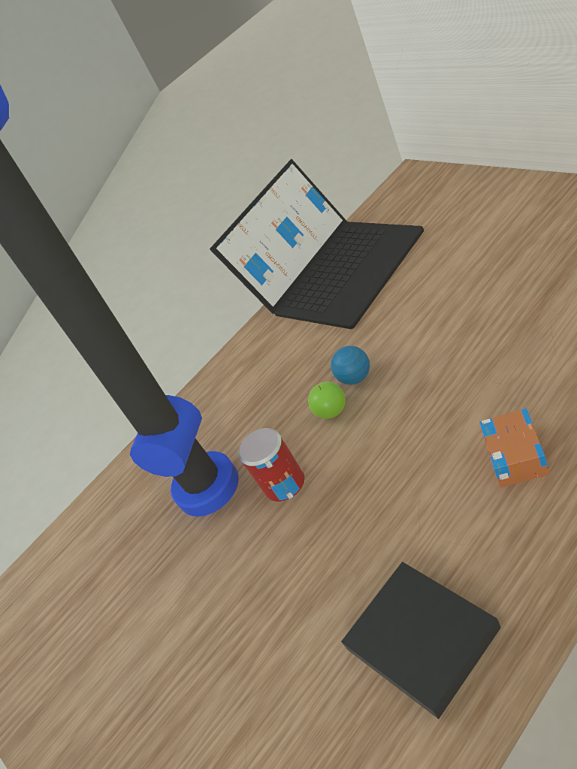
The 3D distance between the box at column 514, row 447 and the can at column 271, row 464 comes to 36.0 cm.
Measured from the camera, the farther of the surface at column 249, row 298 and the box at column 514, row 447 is the surface at column 249, row 298.
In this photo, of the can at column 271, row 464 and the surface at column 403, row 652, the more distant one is the can at column 271, row 464.
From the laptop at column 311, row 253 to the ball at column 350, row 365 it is 43.0 cm.
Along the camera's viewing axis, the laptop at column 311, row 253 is 158.4 cm out.
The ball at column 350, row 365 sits 124.4 cm from the camera.
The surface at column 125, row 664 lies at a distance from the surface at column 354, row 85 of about 389.9 cm.
